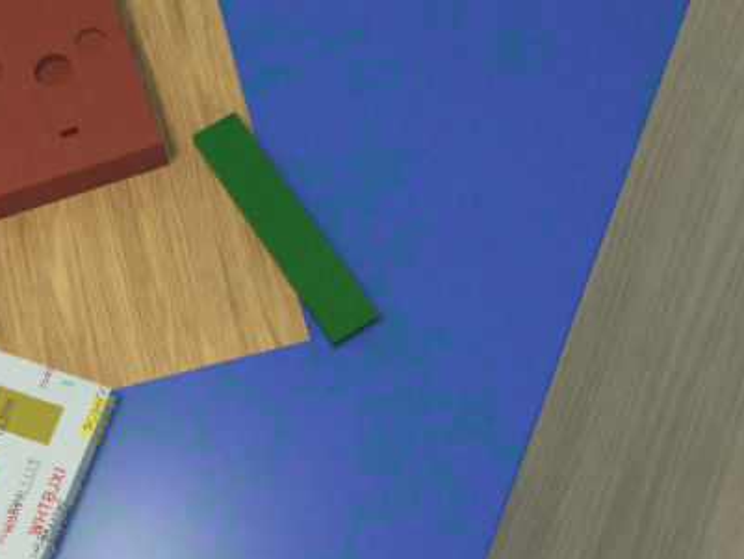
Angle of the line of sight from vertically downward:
21 deg
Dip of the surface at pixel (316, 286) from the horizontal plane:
0 deg
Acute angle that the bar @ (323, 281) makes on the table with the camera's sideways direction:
56 deg
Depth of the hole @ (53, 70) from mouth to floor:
0.3 inches
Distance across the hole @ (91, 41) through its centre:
0.7 inches
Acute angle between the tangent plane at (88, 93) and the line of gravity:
90 deg
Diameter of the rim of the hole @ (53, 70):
0.9 inches
